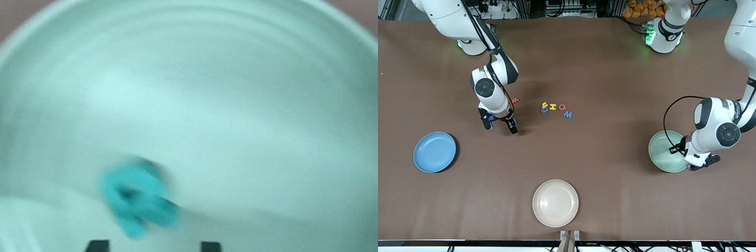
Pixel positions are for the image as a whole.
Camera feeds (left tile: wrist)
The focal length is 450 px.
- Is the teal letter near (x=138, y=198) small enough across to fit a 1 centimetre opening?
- No
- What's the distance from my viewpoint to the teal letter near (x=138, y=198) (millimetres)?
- 198 millimetres
